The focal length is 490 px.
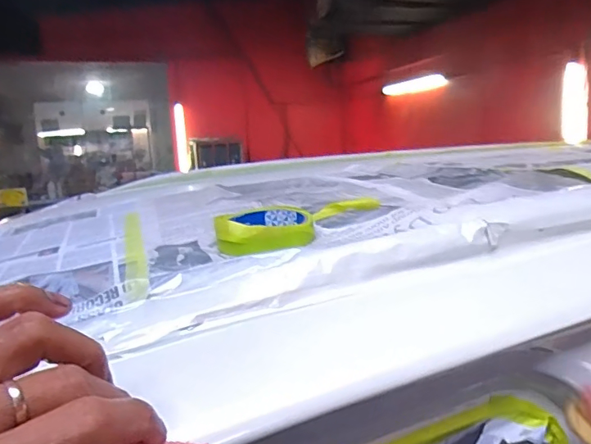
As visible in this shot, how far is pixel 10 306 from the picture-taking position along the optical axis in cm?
19.0

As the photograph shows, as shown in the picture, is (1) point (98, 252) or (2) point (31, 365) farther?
(1) point (98, 252)

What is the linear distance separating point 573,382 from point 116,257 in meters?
0.380

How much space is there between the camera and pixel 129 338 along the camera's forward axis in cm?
29.0

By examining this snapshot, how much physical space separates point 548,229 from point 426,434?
0.199 metres

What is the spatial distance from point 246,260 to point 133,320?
90mm

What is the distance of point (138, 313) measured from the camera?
0.308 metres

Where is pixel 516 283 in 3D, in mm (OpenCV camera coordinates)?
(155, 43, 344)

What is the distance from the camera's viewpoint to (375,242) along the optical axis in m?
0.360

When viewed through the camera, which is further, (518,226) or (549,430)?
(518,226)

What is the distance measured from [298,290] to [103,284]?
15.8cm

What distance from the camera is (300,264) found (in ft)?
1.116

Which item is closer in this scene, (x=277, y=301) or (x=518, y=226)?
(x=277, y=301)

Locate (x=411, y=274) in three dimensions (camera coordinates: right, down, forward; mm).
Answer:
(80, 37, 341)

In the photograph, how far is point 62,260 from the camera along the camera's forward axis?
0.480 meters

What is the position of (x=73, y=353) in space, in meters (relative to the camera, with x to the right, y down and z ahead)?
(-0.087, 0.051, 0.191)

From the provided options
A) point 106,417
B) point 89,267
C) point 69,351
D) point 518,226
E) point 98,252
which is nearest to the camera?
point 106,417

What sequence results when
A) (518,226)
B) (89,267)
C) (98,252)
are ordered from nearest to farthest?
(518,226) < (89,267) < (98,252)

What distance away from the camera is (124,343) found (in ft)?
0.943

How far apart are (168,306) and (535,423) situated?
0.833 feet

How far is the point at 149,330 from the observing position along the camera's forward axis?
0.966 ft

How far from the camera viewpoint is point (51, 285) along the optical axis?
0.401 meters

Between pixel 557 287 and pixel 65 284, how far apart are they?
37.1 cm
